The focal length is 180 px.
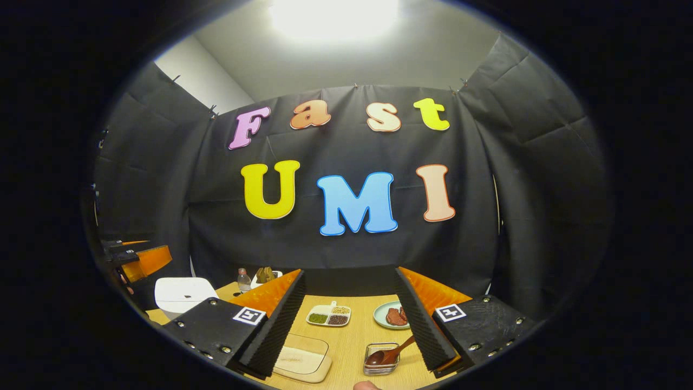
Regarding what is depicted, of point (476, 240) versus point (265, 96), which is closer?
point (476, 240)

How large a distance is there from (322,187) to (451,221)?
633mm

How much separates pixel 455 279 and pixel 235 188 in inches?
49.73

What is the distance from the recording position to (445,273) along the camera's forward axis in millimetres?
664

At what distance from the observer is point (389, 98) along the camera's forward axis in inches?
35.35

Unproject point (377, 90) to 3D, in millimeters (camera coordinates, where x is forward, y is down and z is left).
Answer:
(922, -792, -197)

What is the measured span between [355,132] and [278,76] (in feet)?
6.159

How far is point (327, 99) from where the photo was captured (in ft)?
3.008

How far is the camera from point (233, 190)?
0.822 m

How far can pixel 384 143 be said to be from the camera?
0.819 meters

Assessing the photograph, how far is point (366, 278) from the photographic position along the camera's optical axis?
697 millimetres

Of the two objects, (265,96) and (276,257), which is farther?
(265,96)

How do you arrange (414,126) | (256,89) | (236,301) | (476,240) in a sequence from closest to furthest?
1. (236,301)
2. (476,240)
3. (414,126)
4. (256,89)

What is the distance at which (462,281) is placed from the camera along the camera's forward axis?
2.097ft

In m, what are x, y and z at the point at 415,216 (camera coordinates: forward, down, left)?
(0.736, 0.091, -0.305)

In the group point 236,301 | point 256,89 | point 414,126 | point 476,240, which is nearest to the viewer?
point 236,301

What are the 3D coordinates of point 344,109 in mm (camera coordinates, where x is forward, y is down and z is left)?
(886, -577, 16)

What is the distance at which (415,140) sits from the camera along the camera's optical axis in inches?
32.00

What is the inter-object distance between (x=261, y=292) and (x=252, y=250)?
2.719ft

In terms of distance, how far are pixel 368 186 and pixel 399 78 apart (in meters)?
1.673

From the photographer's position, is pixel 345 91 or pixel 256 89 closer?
pixel 345 91

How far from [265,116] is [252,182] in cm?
50.1

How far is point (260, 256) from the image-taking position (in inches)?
29.71
